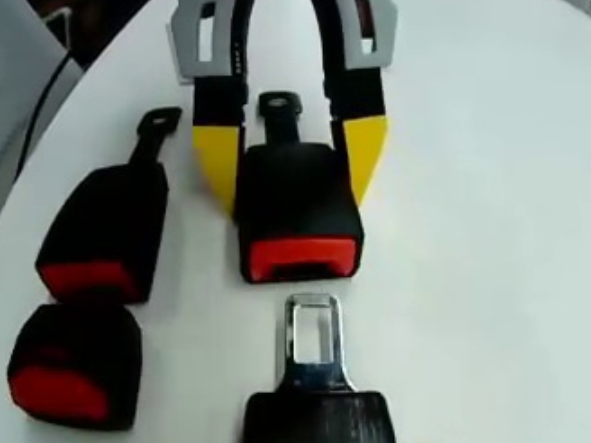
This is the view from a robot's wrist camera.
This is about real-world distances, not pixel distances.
The direct distance between the point at 555,99 and the point at 507,368 works out to 32.5 cm.
Comparing how far the point at 555,99 and the point at 559,377 are from the camera, the farther is the point at 555,99.
The point at 170,112 appears at a camera distance of 25.6 cm.
